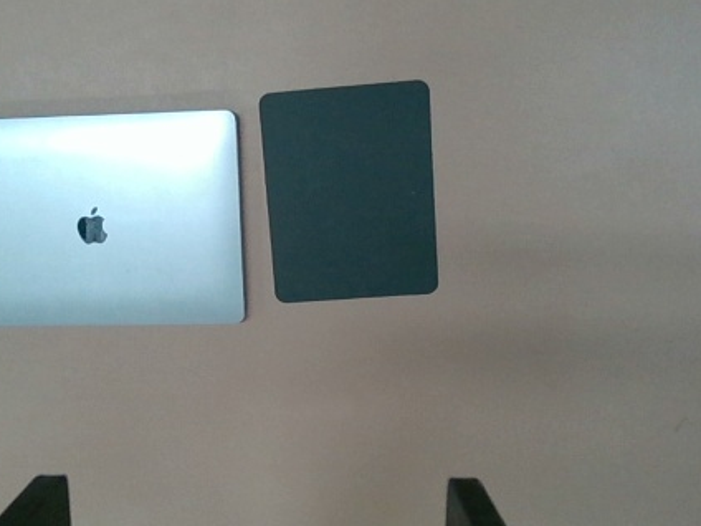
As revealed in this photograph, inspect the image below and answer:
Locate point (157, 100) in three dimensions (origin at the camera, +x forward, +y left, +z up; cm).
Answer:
(61.3, 18.8, 15.9)

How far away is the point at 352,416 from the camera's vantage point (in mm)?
673

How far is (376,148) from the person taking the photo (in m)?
0.627

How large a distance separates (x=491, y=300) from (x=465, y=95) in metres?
0.203

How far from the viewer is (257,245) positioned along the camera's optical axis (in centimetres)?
64.0

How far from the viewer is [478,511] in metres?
0.133

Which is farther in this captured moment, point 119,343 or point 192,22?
point 119,343

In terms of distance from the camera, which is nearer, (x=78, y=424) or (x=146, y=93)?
(x=146, y=93)

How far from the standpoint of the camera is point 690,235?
0.652 m

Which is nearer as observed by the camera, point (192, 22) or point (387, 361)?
point (192, 22)

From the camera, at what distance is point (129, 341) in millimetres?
653

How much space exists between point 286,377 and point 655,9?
49.9cm

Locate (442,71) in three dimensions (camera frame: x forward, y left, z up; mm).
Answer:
(618, -86, 181)

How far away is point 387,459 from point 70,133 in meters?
0.465

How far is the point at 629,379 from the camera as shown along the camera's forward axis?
675 mm

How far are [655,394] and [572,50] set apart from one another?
1.164 ft

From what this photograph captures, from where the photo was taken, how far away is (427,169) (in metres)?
0.632

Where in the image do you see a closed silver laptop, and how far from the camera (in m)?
[88,219], 0.624 m
